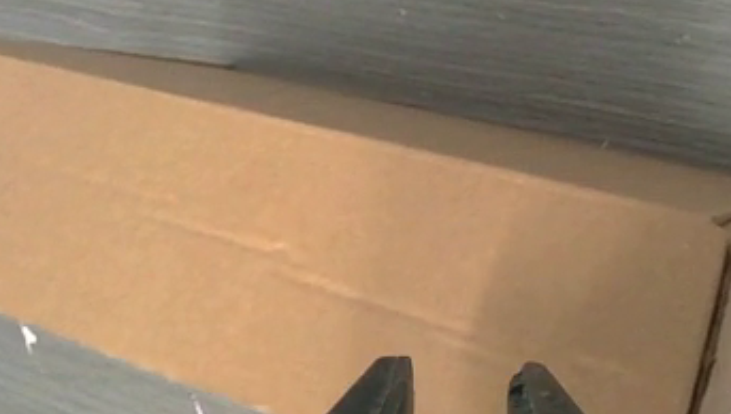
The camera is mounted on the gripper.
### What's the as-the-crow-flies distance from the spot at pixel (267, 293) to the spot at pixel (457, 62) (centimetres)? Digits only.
20.7

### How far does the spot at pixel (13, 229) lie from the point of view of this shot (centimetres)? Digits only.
22.5

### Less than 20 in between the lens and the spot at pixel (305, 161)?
yes

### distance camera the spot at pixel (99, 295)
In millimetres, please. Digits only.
212

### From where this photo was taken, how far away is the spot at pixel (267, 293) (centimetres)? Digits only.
19.6

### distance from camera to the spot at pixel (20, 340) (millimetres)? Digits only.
526

